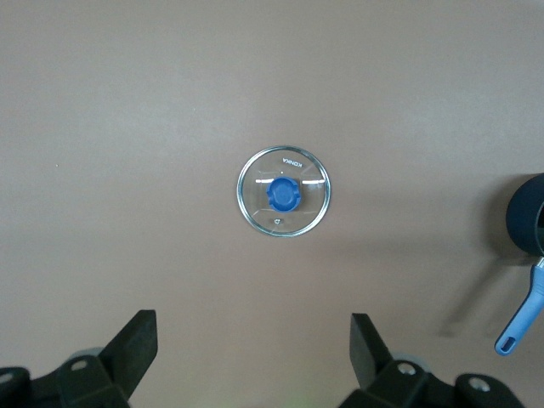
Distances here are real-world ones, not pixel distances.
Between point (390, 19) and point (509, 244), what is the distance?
1.545 feet

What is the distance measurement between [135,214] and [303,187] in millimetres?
325

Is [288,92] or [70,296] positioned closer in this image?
[288,92]

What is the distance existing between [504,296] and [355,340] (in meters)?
0.653

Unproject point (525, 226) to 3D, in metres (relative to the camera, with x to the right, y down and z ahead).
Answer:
(0.424, 0.032, 0.551)

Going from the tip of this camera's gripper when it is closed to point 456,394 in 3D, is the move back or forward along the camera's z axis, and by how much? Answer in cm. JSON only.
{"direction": "back", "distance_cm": 6.7}

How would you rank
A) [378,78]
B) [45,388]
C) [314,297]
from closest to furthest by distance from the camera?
[45,388], [378,78], [314,297]

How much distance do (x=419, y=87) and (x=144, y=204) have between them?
21.70 inches

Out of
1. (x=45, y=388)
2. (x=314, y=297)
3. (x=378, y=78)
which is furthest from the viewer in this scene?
(x=314, y=297)

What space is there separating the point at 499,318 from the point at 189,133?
2.293 ft

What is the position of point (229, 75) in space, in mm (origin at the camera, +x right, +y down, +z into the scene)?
(-80, -238, 590)

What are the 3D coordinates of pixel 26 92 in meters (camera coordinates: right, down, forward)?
(-0.458, -0.213, 0.603)

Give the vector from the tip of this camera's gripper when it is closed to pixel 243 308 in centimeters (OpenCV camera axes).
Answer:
(-5.2, 13.8, 49.1)

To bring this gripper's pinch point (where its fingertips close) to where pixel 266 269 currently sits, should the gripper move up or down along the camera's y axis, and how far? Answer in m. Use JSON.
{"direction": "down", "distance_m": 0.059}

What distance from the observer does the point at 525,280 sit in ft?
2.069

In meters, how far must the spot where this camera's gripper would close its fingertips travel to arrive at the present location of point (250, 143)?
0.480

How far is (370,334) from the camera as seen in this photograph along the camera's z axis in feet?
0.420

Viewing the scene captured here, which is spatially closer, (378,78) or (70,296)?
(378,78)

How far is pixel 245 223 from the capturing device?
0.630 metres

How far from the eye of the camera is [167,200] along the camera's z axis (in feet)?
2.057

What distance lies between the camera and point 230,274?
646 millimetres

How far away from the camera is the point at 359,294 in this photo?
0.644 meters

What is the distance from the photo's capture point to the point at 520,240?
57.9cm

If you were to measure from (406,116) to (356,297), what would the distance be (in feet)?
1.161

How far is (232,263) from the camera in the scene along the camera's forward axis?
2.107ft

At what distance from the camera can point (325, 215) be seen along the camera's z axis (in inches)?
24.53

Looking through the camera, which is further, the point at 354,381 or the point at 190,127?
the point at 354,381
